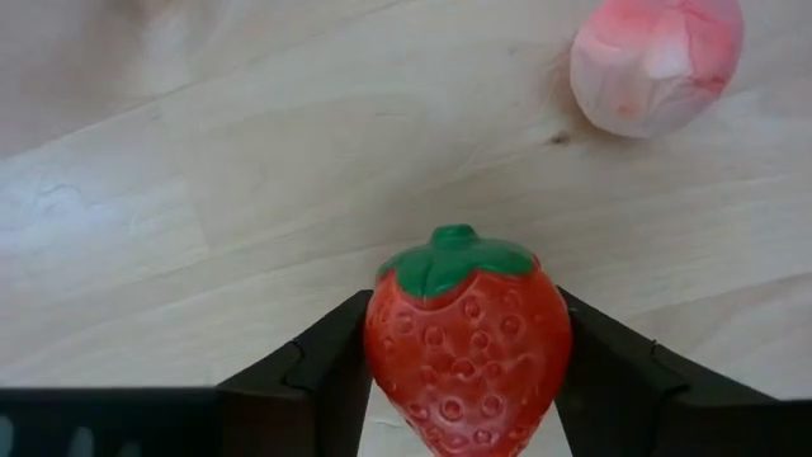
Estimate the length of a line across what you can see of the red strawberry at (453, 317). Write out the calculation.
True span ~ 4.1 cm
Edge pixels: (404, 251), (536, 427)
Span in the image = sqrt((536 - 404)**2 + (427 - 251)**2) = 220 px
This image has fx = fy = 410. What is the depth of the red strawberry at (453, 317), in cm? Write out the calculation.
Distance = focal length * true span / span in the image = 410 * 4.1 / 220 = 7.6 cm
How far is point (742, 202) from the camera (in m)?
0.098
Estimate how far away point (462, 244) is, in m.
0.083
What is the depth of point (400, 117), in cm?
10.5
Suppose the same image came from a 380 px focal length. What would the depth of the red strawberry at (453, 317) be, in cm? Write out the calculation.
Distance = focal length * true span / span in the image = 380 * 4.1 / 220 = 7.1 cm
